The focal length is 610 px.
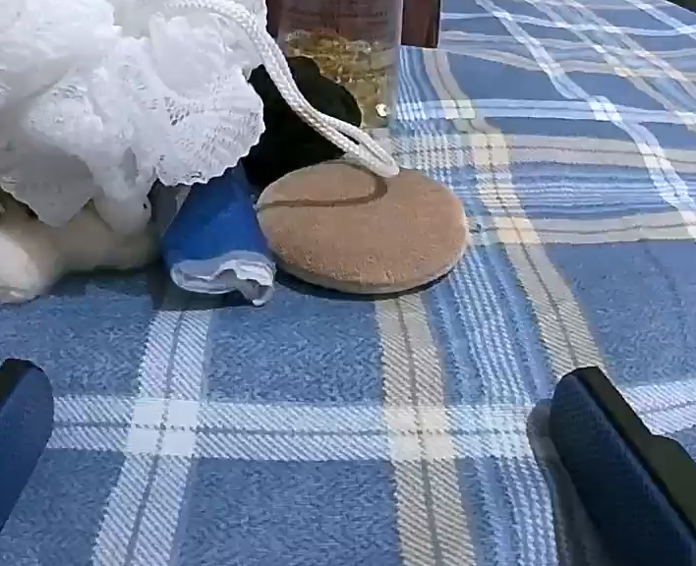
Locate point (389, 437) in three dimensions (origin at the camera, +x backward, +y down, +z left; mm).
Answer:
(-109, 29, -8)

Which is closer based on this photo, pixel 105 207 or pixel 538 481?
pixel 538 481

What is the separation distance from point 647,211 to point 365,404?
0.119m

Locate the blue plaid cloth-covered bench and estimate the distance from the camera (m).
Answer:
(649, 182), 0.189 m

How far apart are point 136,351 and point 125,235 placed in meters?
0.032

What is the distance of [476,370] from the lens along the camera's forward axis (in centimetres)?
12.4

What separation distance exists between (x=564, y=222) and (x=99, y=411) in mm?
134

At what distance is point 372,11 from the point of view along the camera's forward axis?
7.33 inches

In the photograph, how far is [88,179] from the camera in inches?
4.66

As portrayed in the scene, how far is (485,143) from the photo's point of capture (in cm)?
19.2

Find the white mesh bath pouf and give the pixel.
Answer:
(98, 44)

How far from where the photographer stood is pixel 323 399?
0.378ft

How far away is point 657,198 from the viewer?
0.596ft

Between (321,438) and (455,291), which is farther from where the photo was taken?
(455,291)

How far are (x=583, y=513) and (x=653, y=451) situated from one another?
22 millimetres

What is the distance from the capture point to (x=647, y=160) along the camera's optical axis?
7.85 inches

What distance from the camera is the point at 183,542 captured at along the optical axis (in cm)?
8.9

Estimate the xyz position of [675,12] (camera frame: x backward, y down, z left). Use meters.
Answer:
(-0.401, -0.205, -0.269)

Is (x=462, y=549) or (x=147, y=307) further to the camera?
(x=147, y=307)
